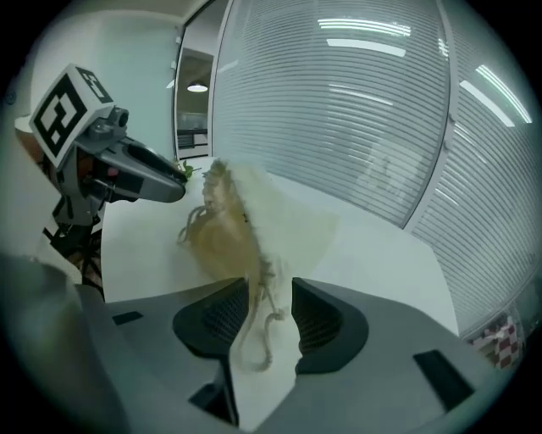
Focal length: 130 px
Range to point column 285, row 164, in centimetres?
51.5 centimetres
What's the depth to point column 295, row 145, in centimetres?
46.0 centimetres
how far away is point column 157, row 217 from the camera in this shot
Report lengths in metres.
0.218 metres
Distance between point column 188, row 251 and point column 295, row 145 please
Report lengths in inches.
19.5 inches
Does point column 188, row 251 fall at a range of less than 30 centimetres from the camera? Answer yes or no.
Yes
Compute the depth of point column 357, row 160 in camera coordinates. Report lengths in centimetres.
35.5 centimetres
